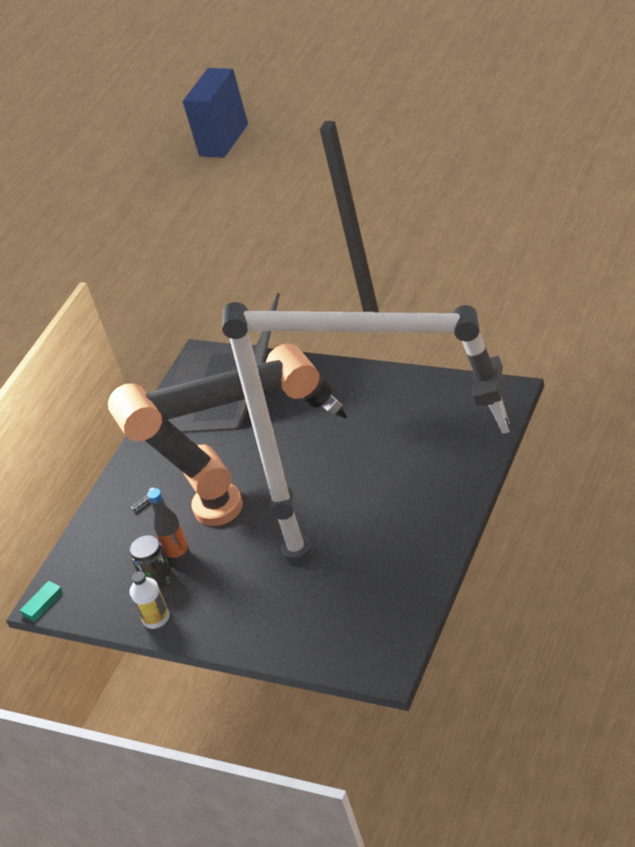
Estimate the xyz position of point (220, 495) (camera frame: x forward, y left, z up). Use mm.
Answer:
(3770, 235, -175)

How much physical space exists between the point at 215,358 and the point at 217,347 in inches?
1.76

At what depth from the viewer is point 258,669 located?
3.466m

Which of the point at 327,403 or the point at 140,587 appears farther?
the point at 327,403

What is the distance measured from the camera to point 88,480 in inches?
178.50

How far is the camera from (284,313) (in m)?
3.211

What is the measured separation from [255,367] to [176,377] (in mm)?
997

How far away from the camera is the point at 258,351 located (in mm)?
4141

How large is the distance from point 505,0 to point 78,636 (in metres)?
4.636

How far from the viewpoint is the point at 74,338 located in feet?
14.362

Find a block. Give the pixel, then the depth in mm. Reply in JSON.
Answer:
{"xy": [41, 601], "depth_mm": 3725}

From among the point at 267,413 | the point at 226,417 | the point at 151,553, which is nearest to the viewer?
the point at 267,413

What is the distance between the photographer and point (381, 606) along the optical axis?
352.5cm

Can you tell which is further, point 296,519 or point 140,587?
point 296,519

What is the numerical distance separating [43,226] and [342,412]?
3.239 metres

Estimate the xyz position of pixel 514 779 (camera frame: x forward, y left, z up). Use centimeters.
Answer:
(423.0, -53.4, -96.4)

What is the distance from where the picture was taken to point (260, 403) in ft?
10.972

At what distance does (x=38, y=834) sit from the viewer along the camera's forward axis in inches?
145.96
